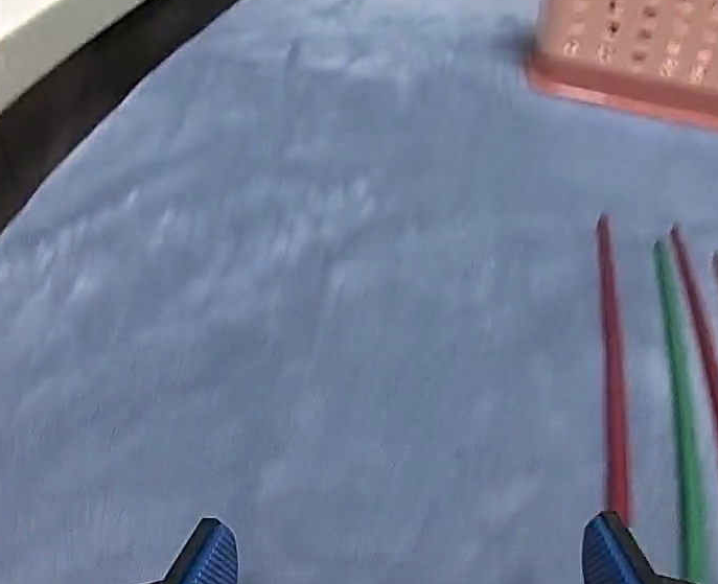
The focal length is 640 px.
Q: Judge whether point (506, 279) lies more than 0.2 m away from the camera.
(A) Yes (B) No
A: A
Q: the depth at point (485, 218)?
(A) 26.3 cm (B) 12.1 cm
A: A
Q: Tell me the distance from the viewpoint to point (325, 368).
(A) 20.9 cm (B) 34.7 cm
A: A
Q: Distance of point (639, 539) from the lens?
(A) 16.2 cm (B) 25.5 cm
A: A
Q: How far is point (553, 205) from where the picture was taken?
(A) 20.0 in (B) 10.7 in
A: B
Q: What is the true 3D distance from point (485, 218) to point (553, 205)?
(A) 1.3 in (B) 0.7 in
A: A
